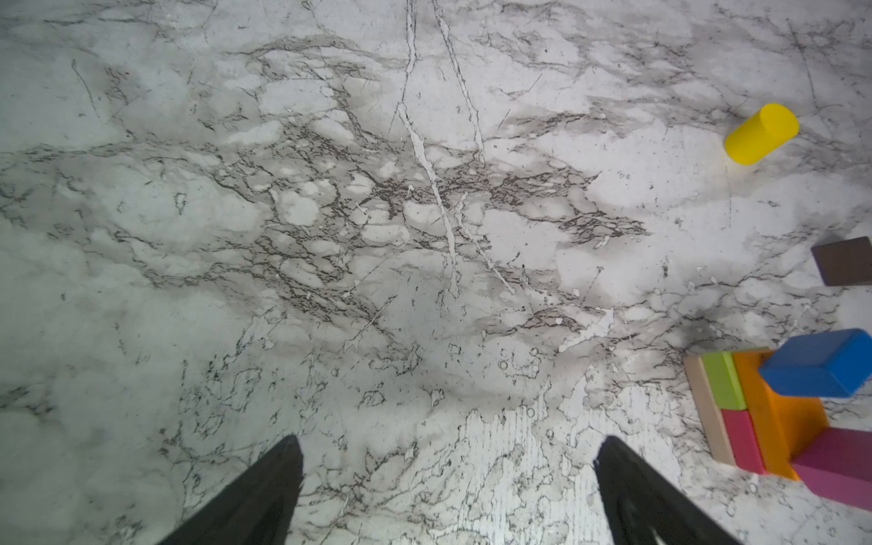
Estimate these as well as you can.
Quick check: width of the yellow cylinder? Roughly is fine. Tell me briefly.
Best guess: 29 millimeters.
Give me the direct distance from the pink block at 737,418 to the green block at 719,364. Roughly is fine. Tell me briefly.
Around 28 millimeters.
Is the orange slab at 788,421 or is the green block at 719,364 the farther one from the camera? Tell me briefly.
The green block is more distant.
For the yellow cylinder and the pink block at 737,418, whose distance to the camera is larger? Tell me briefly.
Looks like the yellow cylinder.
